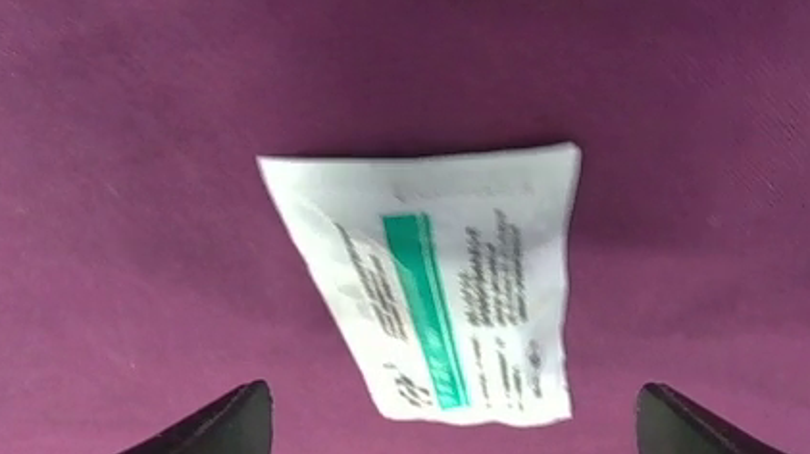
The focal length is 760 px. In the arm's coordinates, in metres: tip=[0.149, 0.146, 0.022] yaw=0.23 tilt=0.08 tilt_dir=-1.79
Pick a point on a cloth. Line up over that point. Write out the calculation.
Cloth: pixel (787, 39)
Where the gripper would land: (455, 340)
Error right in the picture ~ 0.044 m
Error up in the picture ~ 0.074 m
Picture right, in the arm's axes = (cos(yaw), sin(yaw)) = (cos(0.23), sin(0.23)) = (0.974, 0.228)
Picture up, in the arm's axes = (-sin(yaw), cos(yaw)) = (-0.228, 0.974)
Move = error right * picture right + error up * picture up = 0.044 * (0.974, 0.228) + 0.074 * (-0.228, 0.974) = (0.026, 0.082) m
Target = tip + move = (0.149, 0.146) + (0.026, 0.082) = (0.175, 0.228) m
Length of the move = sqrt(0.026**2 + 0.082**2) = 0.086 m
Lined up before the move (within 0.02 m)? 0.086 >= 0.02, so no
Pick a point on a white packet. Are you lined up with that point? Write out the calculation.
White packet: pixel (433, 256)
Where the gripper would land: (455, 340)
Error right in the picture ~ -0.004 m
Error up in the picture ~ 0.029 m
Picture right, in the arm's axes = (cos(yaw), sin(yaw)) = (cos(0.23), sin(0.23)) = (0.974, 0.228)
Picture up, in the arm's axes = (-sin(yaw), cos(yaw)) = (-0.228, 0.974)
Move = error right * picture right + error up * picture up = -0.004 * (0.974, 0.228) + 0.029 * (-0.228, 0.974) = (-0.011, 0.027) m
Target = tip + move = (0.149, 0.146) + (-0.011, 0.027) = (0.138, 0.173) m
Length of the move = sqrt((-0.011)**2 + 0.027**2) = 0.029 m
Lined up (within 0.02 m)? 0.029 >= 0.02, so no
